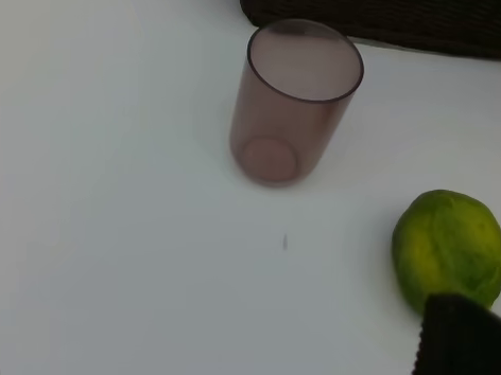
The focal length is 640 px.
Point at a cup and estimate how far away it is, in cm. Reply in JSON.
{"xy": [292, 99], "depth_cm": 35.1}
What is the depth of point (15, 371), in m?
0.346
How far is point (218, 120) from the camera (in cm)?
46.5
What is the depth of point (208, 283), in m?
0.387
